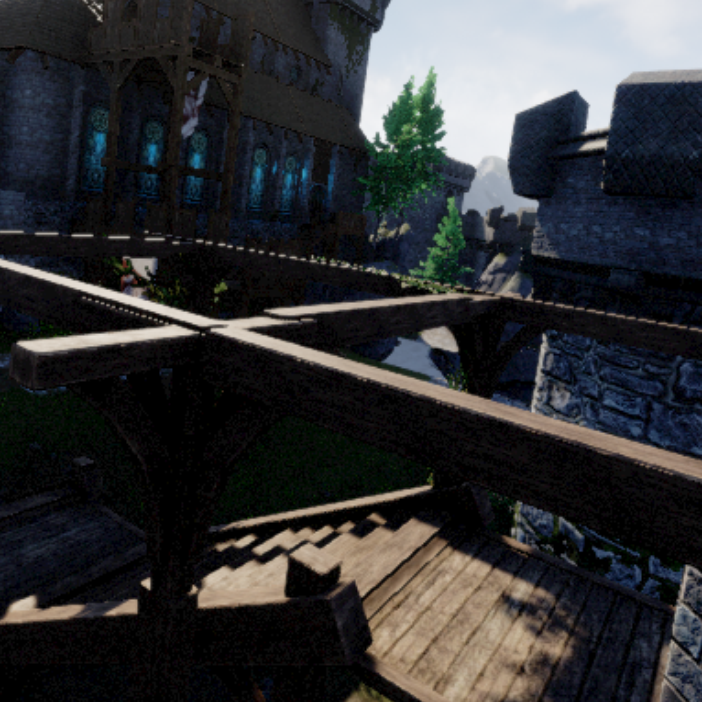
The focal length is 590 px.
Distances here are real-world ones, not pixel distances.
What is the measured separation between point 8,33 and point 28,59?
2.13m

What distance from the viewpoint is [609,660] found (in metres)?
5.73

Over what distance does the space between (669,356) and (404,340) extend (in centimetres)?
3540

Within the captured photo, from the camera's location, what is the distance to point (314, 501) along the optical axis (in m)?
18.5

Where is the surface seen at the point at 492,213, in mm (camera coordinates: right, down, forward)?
(13535, -13672, 56395)

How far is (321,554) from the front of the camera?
5351 mm

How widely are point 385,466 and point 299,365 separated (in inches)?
745

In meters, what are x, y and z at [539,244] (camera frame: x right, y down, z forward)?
(4.17, -2.46, 13.13)

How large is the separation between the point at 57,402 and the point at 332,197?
2785cm

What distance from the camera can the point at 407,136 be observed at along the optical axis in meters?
41.2

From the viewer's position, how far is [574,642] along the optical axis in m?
5.89

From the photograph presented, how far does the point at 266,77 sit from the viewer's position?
34.6m

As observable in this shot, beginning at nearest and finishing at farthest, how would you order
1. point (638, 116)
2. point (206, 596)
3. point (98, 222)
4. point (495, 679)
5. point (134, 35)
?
point (495, 679)
point (206, 596)
point (638, 116)
point (134, 35)
point (98, 222)

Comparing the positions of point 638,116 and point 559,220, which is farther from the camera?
point 559,220

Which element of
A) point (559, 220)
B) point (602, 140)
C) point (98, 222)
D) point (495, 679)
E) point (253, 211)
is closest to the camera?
point (495, 679)

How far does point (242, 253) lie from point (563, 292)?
22.2 ft

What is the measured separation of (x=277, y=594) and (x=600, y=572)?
8639mm

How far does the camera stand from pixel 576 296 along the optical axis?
1262 centimetres

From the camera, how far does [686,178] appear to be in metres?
9.48

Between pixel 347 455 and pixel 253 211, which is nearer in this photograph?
pixel 347 455

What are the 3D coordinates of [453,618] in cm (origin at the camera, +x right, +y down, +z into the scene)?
(92, 241, 592)

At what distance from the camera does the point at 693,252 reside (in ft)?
32.6

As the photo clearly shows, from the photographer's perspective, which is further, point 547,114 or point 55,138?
point 55,138
